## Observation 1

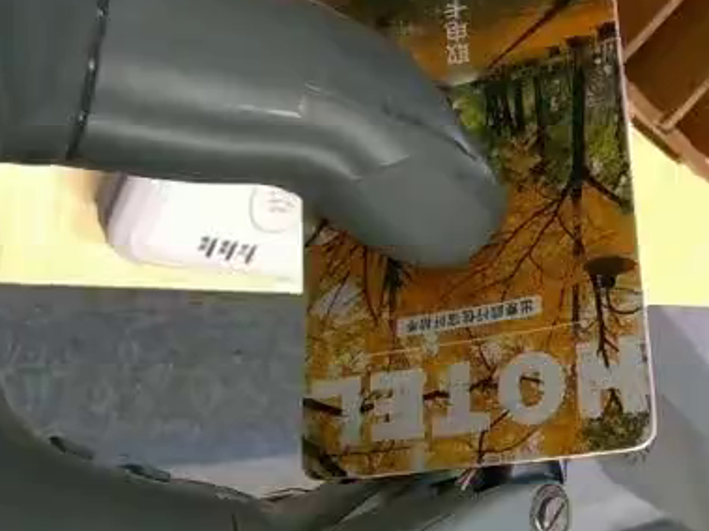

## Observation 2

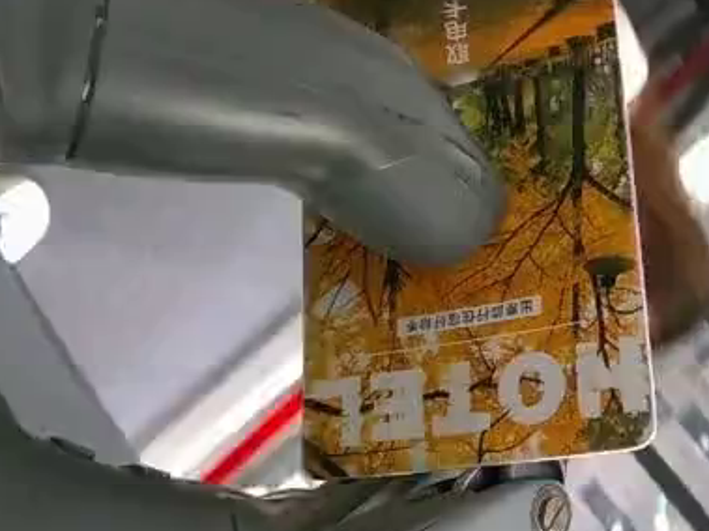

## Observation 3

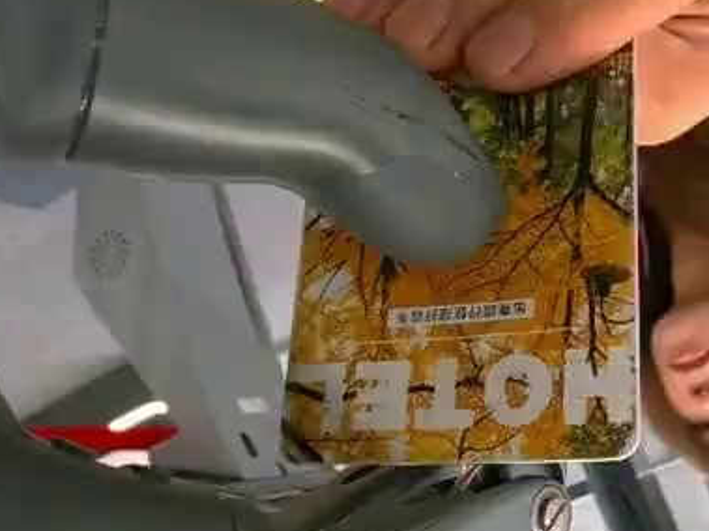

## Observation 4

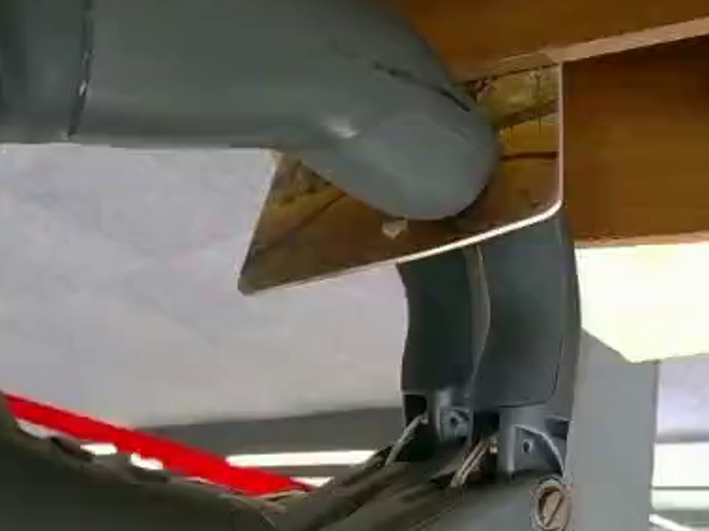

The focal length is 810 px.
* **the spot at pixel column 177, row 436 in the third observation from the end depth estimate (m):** 3.756
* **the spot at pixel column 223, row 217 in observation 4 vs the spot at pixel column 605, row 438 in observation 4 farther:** spot at pixel column 223, row 217 in observation 4
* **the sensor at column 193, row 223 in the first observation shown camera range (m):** 0.292
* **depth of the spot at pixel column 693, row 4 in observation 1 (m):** 0.230
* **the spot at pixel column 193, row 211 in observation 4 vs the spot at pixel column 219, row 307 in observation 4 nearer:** spot at pixel column 193, row 211 in observation 4
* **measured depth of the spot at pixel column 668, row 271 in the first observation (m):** 0.513
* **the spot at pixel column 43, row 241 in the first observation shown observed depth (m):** 0.306
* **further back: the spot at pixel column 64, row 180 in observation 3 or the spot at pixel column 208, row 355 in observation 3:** spot at pixel column 64, row 180 in observation 3
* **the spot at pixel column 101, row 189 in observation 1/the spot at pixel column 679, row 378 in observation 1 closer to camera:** spot at pixel column 101, row 189 in observation 1
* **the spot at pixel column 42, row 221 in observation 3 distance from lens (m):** 2.290
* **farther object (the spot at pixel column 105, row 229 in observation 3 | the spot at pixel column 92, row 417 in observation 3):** spot at pixel column 92, row 417 in observation 3
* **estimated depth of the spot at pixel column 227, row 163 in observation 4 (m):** 1.990
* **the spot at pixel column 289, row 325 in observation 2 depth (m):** 3.607
